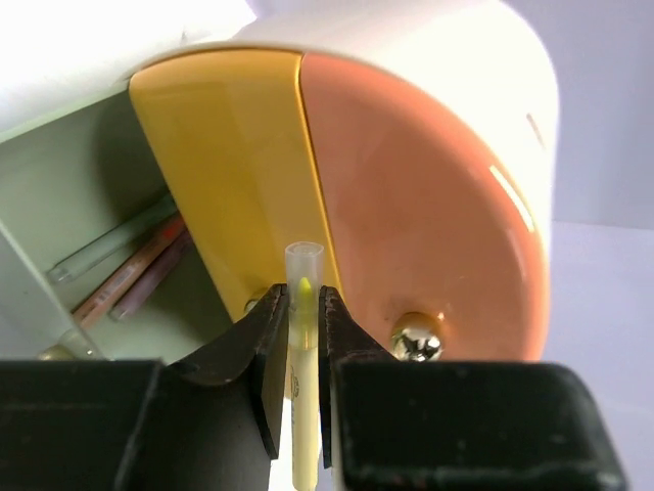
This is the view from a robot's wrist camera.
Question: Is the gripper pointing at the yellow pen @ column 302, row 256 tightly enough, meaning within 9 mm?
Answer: Nope.

